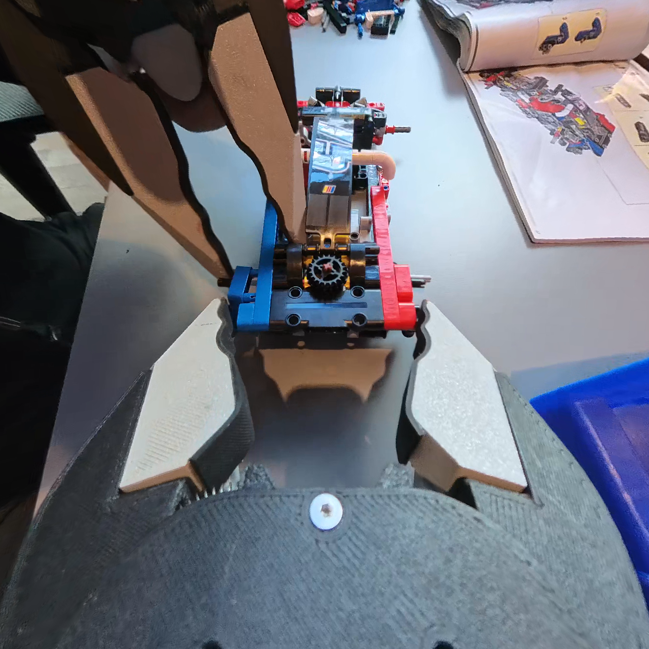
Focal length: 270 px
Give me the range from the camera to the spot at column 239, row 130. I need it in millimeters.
118
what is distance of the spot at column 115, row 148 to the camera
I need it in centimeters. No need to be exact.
11
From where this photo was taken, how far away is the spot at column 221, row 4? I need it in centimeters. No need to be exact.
10
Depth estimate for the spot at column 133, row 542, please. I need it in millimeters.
49
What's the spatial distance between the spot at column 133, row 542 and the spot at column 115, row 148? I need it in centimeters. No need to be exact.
14
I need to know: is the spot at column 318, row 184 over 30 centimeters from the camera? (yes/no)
no
